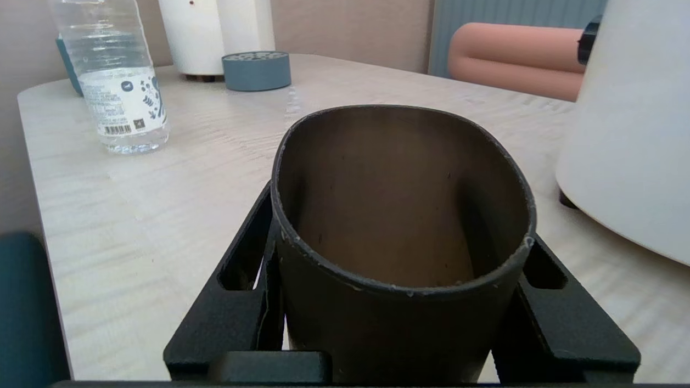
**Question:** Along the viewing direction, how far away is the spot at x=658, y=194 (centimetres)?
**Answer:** Around 21 cm.

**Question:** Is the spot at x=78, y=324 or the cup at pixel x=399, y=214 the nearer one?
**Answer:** The cup at pixel x=399, y=214.

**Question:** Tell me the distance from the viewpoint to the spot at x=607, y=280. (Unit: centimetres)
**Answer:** Around 21 cm.

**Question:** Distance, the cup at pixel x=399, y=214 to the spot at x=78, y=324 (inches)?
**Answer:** Around 7 in.

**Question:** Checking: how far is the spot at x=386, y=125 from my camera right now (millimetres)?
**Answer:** Around 123 mm.

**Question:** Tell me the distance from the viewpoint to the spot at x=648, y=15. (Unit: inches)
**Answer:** Around 8 in.

